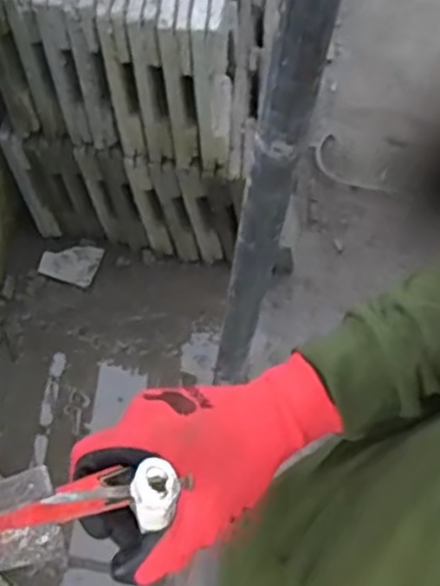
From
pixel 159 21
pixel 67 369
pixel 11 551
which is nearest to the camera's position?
pixel 11 551

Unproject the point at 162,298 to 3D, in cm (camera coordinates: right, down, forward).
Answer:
(-14.3, 1.1, 166.3)

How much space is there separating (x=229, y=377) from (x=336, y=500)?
2.245ft

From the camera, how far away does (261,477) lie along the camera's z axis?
0.396 metres

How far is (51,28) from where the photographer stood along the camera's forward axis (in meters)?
1.197

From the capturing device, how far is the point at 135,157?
1.444 metres

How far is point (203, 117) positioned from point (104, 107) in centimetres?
19.7

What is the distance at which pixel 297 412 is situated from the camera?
0.403m

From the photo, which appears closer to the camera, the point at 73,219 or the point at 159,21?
the point at 159,21

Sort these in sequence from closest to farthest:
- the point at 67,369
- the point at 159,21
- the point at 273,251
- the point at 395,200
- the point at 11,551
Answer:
1. the point at 11,551
2. the point at 273,251
3. the point at 159,21
4. the point at 67,369
5. the point at 395,200

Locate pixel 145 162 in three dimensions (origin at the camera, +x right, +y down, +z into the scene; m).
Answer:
(-0.161, -0.282, 1.453)

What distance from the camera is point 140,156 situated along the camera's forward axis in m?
1.438

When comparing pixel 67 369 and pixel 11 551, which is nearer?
pixel 11 551

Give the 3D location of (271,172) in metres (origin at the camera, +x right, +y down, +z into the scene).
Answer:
(0.049, -0.119, 0.682)

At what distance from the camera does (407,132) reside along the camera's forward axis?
210.3 centimetres

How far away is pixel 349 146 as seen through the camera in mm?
2026

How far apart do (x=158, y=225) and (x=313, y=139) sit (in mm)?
629

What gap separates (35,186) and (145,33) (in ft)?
1.687

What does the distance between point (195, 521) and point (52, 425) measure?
3.840 feet

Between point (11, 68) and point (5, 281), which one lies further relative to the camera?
point (5, 281)

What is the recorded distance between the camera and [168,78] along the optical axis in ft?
4.109

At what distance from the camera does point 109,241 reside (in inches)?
67.14

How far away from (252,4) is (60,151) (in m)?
0.719
